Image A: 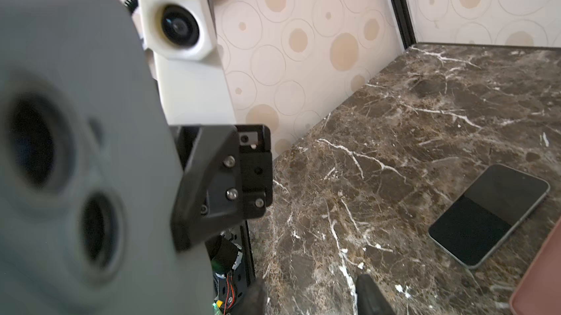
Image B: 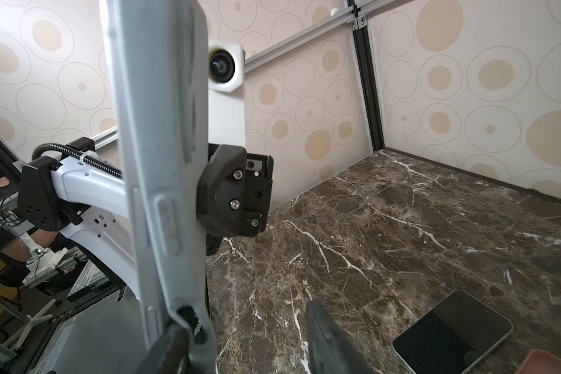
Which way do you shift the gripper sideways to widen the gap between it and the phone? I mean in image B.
left

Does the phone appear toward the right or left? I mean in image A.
right

